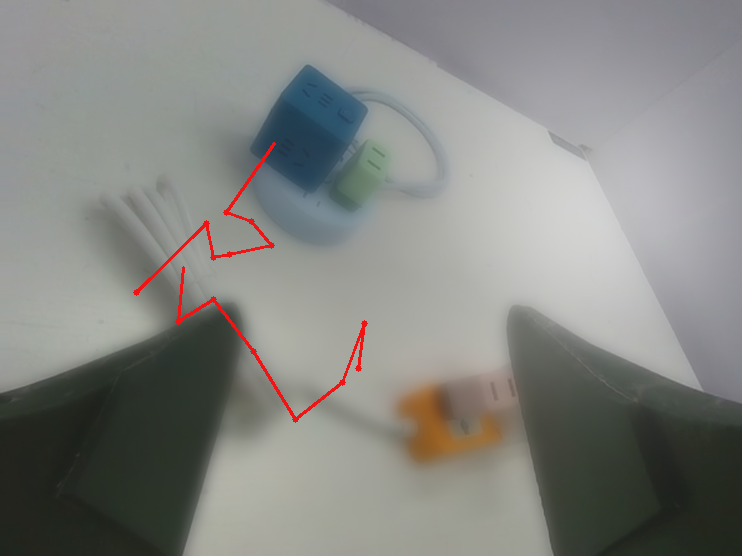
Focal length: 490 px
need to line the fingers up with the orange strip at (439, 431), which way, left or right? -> Right, as far as I can tell.
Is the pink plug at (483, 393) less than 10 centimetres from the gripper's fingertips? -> No
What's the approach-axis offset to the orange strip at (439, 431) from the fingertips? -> Approx. 4.1 centimetres.
